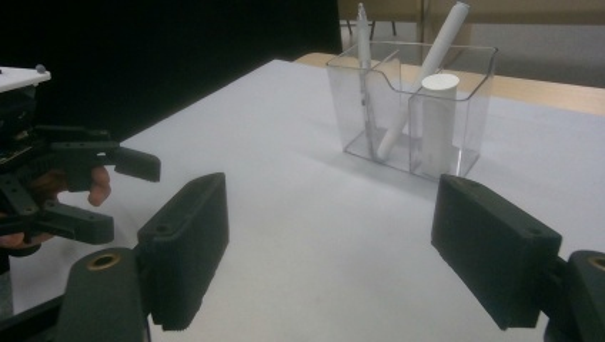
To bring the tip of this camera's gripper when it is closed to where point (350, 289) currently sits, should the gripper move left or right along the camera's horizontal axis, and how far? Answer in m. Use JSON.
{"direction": "right", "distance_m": 0.026}

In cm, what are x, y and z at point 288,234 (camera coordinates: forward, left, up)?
(27.4, 1.2, -5.6)

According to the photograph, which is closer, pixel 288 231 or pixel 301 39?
pixel 288 231

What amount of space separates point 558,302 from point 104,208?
413mm

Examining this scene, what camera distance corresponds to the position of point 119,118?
1.00 metres

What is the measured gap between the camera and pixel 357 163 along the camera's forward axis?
1.080 ft

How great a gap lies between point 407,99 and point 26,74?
0.942 feet

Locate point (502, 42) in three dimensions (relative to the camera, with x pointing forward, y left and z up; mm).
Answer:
(1981, -1293, 832)

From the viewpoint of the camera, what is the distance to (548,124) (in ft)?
1.02

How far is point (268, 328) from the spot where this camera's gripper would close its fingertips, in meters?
0.15

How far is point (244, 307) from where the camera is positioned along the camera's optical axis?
0.752 feet

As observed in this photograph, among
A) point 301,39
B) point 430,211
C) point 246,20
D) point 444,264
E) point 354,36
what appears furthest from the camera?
point 354,36

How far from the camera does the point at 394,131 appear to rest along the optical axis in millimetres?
277

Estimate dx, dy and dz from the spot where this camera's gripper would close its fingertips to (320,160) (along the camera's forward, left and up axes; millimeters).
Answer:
(233, -11, 18)

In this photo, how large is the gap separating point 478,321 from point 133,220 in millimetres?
329

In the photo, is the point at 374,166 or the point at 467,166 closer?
the point at 467,166

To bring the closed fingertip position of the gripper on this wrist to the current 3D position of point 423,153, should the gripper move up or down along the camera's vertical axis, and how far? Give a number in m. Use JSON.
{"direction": "up", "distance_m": 0.022}

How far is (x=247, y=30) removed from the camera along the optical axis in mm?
1290

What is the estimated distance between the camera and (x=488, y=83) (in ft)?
0.78

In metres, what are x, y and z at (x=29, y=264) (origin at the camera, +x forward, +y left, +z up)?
(0.317, 0.281, -0.096)

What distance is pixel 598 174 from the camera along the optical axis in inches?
9.88

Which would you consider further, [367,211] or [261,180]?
[261,180]

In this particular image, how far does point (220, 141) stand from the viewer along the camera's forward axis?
0.42 meters

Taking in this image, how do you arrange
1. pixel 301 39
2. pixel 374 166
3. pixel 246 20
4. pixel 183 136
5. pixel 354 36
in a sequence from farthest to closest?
1. pixel 354 36
2. pixel 301 39
3. pixel 246 20
4. pixel 183 136
5. pixel 374 166

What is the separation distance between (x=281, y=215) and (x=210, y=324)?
0.355 feet

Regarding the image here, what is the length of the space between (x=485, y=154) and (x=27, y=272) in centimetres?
46.6

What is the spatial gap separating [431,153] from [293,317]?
17.3 centimetres
